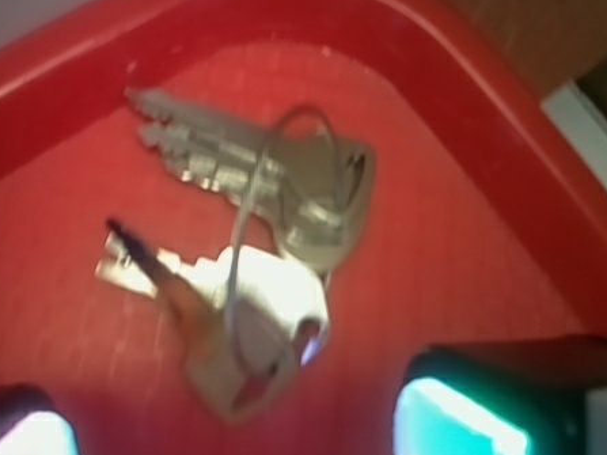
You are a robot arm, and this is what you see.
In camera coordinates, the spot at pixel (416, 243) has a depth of 11.5 cm.
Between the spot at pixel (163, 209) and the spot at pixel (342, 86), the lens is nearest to the spot at pixel (163, 209).
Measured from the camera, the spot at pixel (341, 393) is 10.1 cm away.
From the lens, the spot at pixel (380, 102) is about 12.4 cm away.
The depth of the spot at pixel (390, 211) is 11.6 cm.
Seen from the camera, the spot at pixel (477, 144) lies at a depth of 11.9 cm.
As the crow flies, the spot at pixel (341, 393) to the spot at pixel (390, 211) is 4.6 cm.
